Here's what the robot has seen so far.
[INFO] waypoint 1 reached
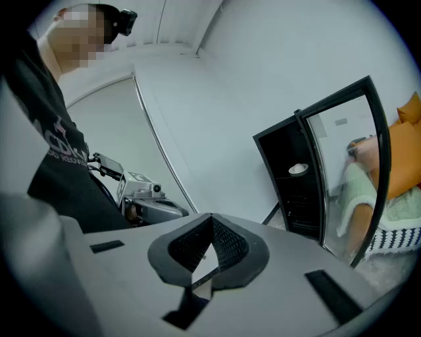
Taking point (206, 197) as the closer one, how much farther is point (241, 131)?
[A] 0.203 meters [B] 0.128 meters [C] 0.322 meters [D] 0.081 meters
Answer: [A] 0.203 meters
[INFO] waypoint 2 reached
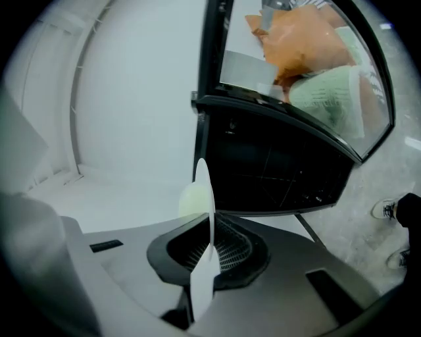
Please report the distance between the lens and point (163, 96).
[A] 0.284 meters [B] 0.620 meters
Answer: [B] 0.620 meters
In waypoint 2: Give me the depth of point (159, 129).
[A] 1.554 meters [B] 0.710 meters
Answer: [B] 0.710 meters
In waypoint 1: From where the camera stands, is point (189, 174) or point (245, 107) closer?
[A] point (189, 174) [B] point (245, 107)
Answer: [A] point (189, 174)
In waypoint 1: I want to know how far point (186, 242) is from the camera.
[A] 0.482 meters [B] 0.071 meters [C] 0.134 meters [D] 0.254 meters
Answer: [B] 0.071 meters
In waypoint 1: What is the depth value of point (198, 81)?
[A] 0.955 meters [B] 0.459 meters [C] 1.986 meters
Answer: [A] 0.955 meters
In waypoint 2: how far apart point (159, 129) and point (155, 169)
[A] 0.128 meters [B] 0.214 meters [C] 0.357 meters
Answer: [C] 0.357 meters
